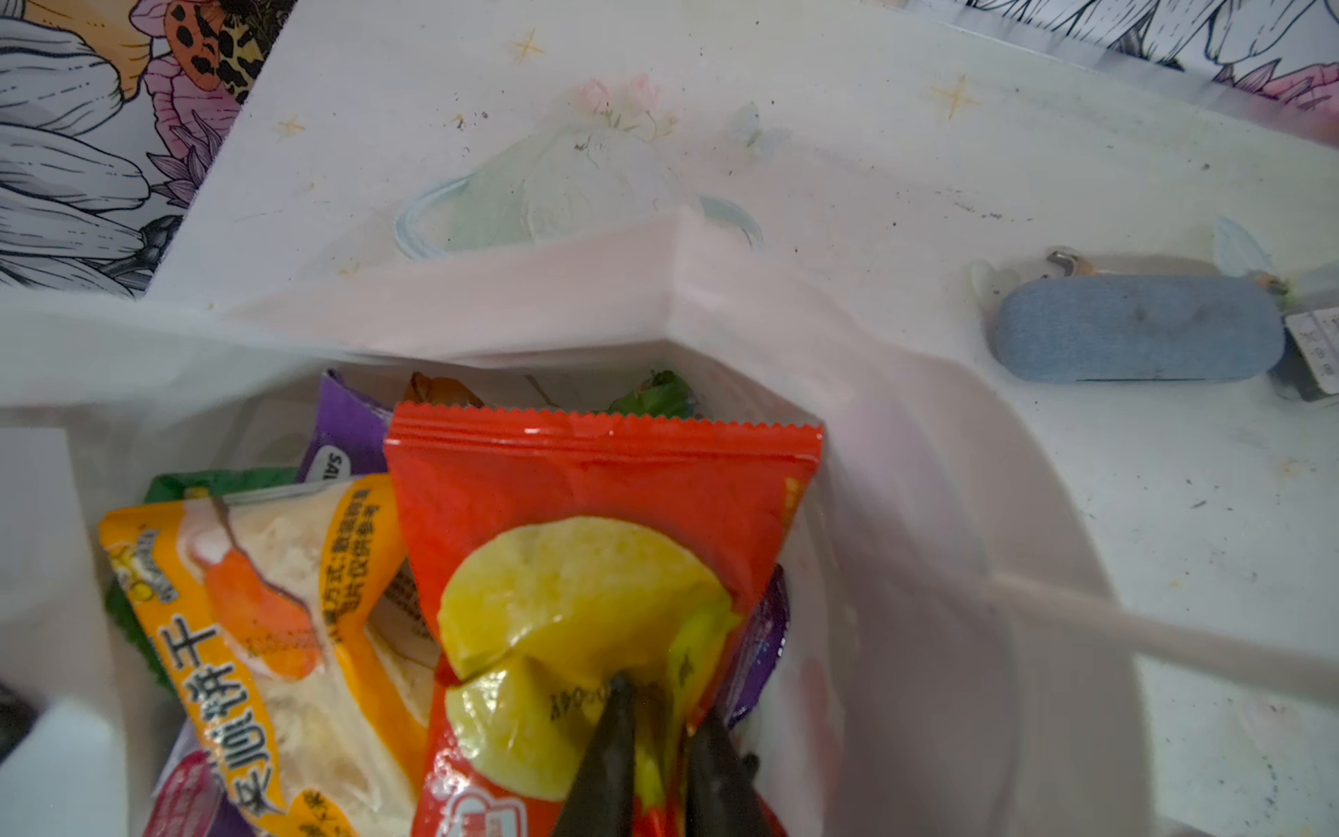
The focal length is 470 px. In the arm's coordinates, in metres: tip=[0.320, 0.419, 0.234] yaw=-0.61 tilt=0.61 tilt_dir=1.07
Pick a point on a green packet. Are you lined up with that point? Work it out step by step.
Green packet: pixel (202, 483)
Where the gripper would land if lowered straight down: (650, 712)
Gap right in the picture ≈ -0.112 m
Gap up in the picture ≈ 0.044 m
Picture right, in the arm's axes = (cos(yaw), sin(yaw)) = (cos(-0.61), sin(-0.61)) = (0.820, -0.573)
Picture up, in the arm's axes = (-sin(yaw), cos(yaw)) = (0.573, 0.820)
Move = gap right * picture right + gap up * picture up = -0.112 * (0.820, -0.573) + 0.044 * (0.573, 0.820) = (-0.067, 0.100) m
Target = tip + move = (0.320, 0.419) + (-0.067, 0.100) = (0.253, 0.519) m
Length of the move = sqrt((-0.067)^2 + 0.100^2) = 0.120 m
Lined up (within 0.02 m)? 0.120 >= 0.02, so no
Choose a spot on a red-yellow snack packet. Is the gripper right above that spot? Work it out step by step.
Red-yellow snack packet: pixel (597, 533)
Where the gripper would land if lowered straight down: (650, 712)
Gap right in the picture ≈ -0.008 m
Gap up in the picture ≈ 0.033 m
Picture right, in the arm's axes = (cos(yaw), sin(yaw)) = (cos(-0.61), sin(-0.61)) = (0.820, -0.573)
Picture up, in the arm's axes = (-sin(yaw), cos(yaw)) = (0.573, 0.820)
Move = gap right * picture right + gap up * picture up = -0.008 * (0.820, -0.573) + 0.033 * (0.573, 0.820) = (0.012, 0.032) m
Target = tip + move = (0.320, 0.419) + (0.012, 0.032) = (0.332, 0.451) m
Length of the move = sqrt(0.012^2 + 0.032^2) = 0.034 m
Lined up (within 0.02 m)? 0.034 >= 0.02, so no
